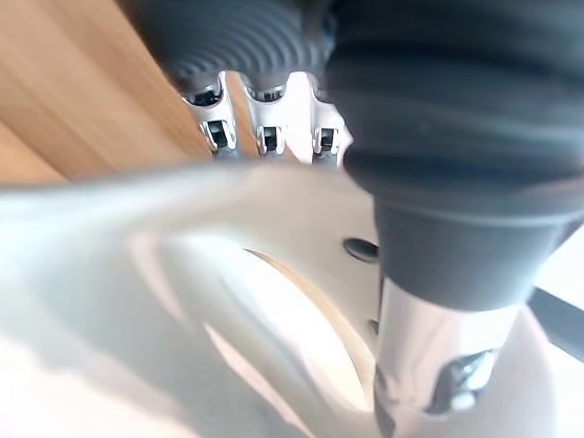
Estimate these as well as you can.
Is pixel (222, 134) more than 9 centimetres from where the picture was taken?
Answer:
yes
I need to know which of pixel (378, 236) and pixel (143, 172) is farther from the camera.
Answer:
pixel (143, 172)
What distance separates pixel (488, 40) from pixel (67, 318) (cm)? Round it. Don't use digits.
Answer:
fourteen centimetres
Checking: how far is pixel (67, 318) from my camera right now (cm)? Round it. Don't use digits.
Answer:
eleven centimetres
